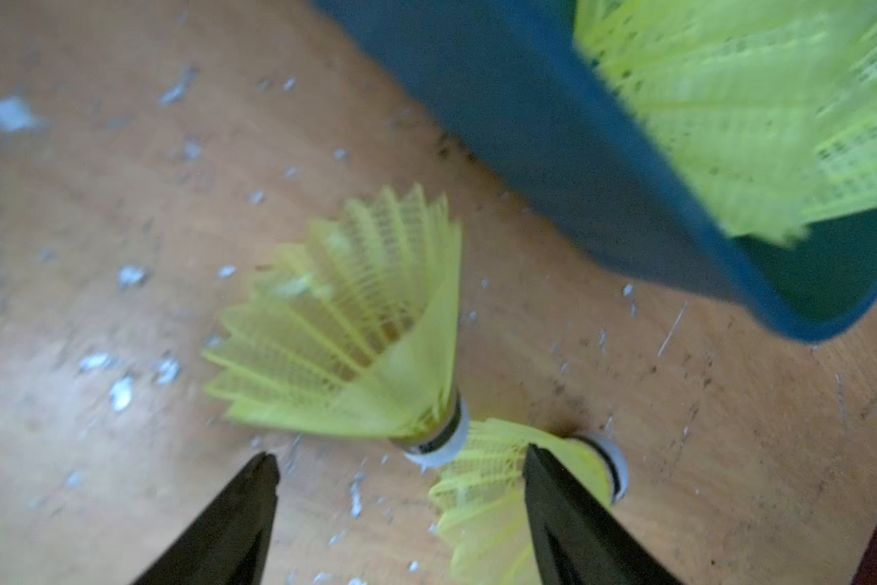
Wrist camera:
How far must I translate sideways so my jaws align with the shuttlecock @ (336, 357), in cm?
Left: 1.8 cm.
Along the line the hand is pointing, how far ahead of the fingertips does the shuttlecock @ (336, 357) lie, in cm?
2.8 cm.
